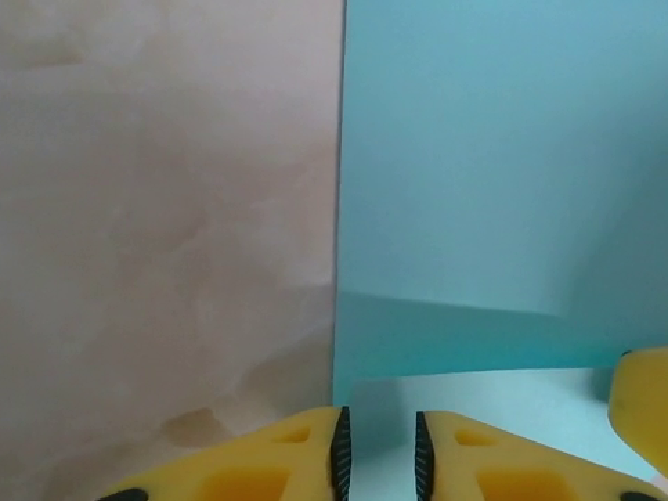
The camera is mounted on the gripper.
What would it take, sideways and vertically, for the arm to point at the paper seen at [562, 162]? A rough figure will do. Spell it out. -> Right by two inches; up by one inch.
